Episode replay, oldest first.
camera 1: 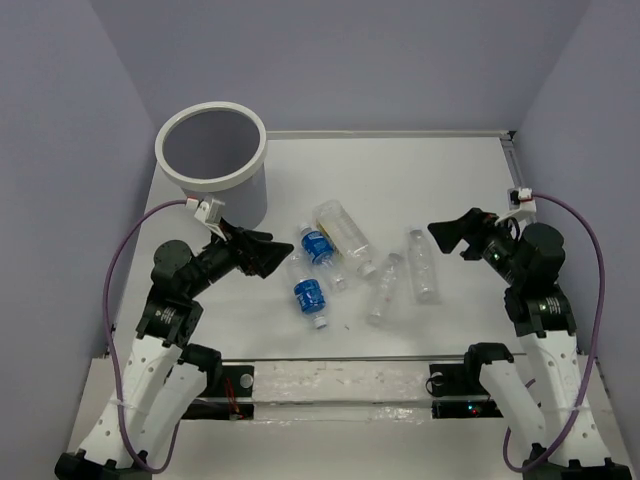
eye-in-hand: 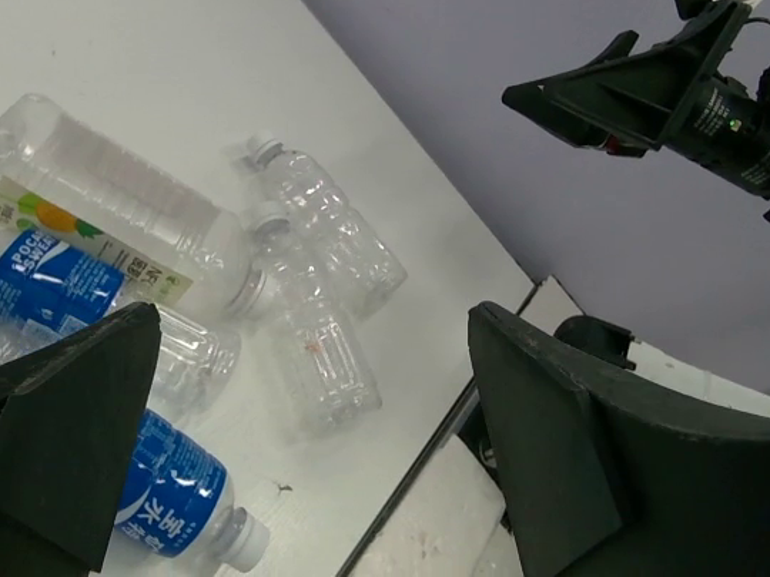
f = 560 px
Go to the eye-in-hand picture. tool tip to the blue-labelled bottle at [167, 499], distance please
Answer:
22.7 cm away.
